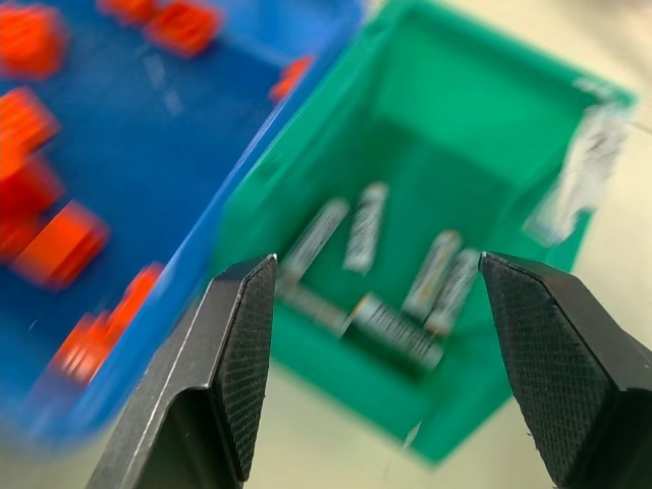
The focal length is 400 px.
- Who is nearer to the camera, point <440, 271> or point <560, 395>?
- Point <560, 395>
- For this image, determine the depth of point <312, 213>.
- 22.0 cm
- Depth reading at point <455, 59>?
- 19.7 cm
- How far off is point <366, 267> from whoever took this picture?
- 21.5 cm
